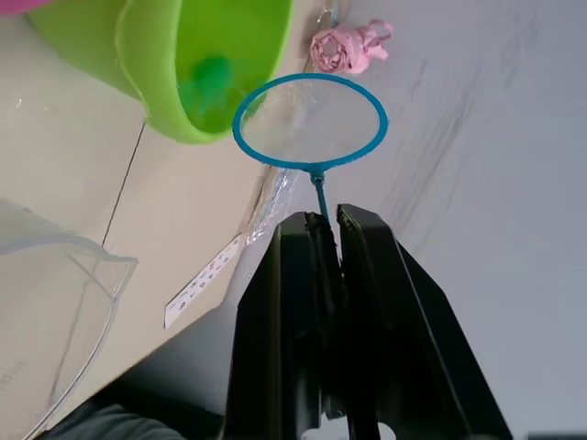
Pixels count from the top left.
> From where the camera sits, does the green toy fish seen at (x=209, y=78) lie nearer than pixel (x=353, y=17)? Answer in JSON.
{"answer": true}
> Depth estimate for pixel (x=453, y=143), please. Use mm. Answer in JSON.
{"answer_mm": 621}
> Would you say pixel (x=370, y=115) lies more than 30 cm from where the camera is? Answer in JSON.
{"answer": false}
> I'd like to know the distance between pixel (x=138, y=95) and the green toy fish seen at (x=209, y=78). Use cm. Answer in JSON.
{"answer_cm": 7.6}
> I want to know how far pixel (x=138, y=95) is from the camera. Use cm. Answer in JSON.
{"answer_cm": 15.8}
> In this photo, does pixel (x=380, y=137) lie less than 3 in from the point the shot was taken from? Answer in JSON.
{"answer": false}
